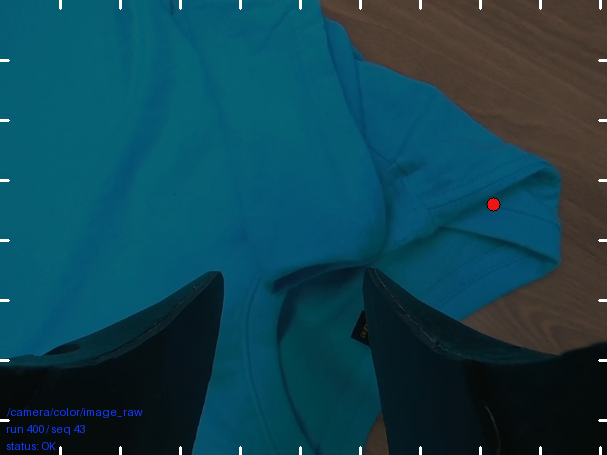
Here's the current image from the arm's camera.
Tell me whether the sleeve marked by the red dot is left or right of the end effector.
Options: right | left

right

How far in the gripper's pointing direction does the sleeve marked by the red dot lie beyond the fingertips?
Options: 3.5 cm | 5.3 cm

5.3 cm

